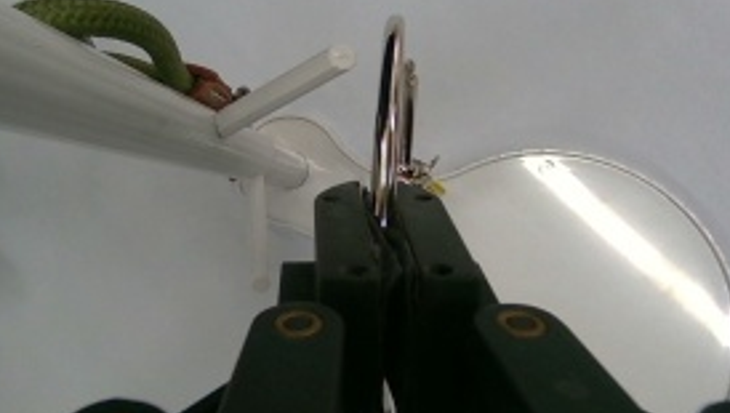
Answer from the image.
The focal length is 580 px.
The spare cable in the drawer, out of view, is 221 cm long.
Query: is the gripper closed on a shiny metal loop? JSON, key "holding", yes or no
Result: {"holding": "yes"}
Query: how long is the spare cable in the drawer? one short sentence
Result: The spare cable is 221 cm long.
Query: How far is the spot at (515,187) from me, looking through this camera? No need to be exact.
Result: about 29 cm
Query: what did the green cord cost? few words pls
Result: Can't tell from the photo.
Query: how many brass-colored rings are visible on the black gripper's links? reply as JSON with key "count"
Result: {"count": 2}
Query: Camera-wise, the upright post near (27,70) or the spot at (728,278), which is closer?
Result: the upright post near (27,70)
